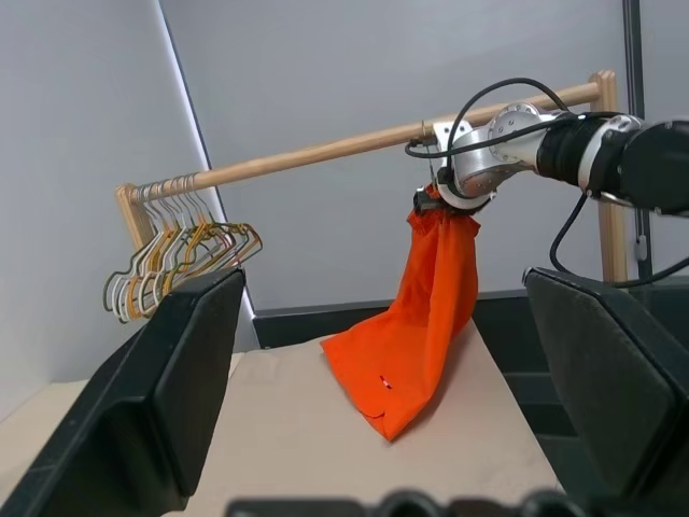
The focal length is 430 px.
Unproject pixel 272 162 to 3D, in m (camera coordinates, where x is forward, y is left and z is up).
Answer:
(0.708, 0.117, 0.160)

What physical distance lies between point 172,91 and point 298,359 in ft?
3.81

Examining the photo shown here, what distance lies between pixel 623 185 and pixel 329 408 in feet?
1.28

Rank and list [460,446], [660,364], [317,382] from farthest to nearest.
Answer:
[317,382] > [460,446] > [660,364]

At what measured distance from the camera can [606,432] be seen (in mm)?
75

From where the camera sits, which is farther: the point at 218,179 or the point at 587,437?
the point at 218,179

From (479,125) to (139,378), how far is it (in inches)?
21.51

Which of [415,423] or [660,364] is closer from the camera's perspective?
[660,364]

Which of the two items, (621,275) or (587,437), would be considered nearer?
(587,437)

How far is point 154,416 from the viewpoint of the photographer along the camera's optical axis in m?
0.06

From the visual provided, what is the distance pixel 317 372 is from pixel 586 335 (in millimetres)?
567

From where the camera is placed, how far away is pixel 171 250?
0.71m

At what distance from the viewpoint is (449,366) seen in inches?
21.53

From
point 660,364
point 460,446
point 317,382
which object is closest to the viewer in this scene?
point 660,364

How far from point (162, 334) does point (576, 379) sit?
0.259ft

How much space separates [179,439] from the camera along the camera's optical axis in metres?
0.07

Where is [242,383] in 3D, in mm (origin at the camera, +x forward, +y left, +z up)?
(633, 150, -188)

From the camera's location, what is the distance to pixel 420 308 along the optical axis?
652 mm

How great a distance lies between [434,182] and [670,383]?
48.6 centimetres

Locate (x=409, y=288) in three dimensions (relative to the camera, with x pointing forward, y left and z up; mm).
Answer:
(656, -102, -46)

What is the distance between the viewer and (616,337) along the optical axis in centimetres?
7.0

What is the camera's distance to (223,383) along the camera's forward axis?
0.290 feet

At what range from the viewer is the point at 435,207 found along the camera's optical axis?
534 mm
